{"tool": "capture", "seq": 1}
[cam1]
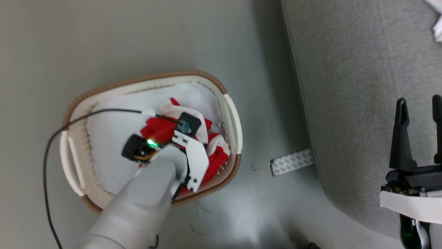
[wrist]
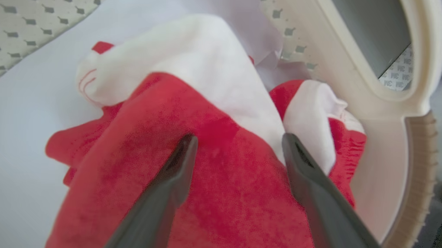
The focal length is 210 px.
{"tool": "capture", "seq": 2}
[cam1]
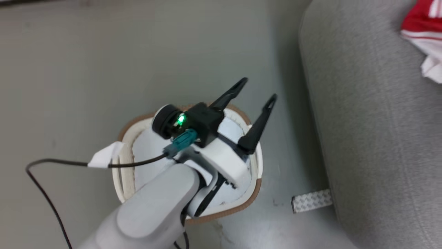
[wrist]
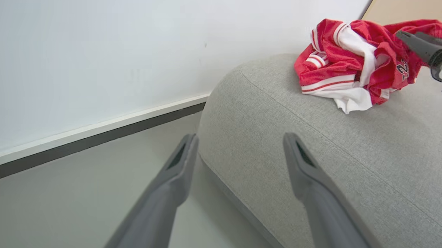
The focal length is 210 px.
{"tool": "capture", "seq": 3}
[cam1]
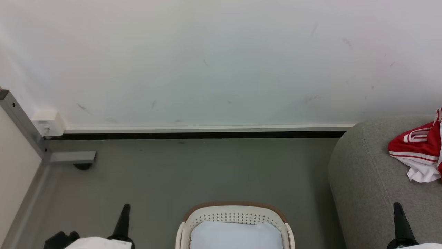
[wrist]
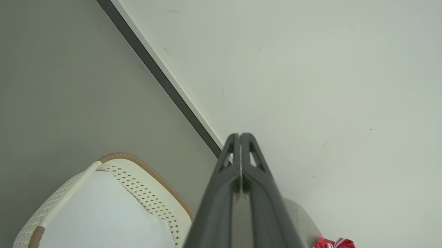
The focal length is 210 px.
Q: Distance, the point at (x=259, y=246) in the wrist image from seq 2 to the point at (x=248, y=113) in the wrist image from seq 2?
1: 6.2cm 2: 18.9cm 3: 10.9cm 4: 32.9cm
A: 4
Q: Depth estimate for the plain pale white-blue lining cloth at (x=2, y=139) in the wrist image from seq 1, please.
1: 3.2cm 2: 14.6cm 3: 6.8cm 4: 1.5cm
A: 2
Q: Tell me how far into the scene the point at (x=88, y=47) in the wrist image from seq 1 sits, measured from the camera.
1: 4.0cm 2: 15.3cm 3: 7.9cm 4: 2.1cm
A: 2
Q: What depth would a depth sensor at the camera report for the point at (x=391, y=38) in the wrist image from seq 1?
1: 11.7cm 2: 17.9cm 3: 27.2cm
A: 3
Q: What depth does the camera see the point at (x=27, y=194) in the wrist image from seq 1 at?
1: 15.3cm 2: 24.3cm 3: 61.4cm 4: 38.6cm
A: 1
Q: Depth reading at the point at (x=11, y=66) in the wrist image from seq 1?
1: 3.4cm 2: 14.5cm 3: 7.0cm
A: 2
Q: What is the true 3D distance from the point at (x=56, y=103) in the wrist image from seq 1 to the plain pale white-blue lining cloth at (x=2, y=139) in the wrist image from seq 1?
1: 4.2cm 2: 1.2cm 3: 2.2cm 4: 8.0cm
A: 1
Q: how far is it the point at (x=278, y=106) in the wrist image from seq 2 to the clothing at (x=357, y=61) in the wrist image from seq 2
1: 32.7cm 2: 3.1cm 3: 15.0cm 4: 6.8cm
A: 3
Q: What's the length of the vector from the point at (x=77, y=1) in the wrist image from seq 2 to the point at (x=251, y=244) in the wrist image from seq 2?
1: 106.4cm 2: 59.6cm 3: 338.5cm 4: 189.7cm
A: 2
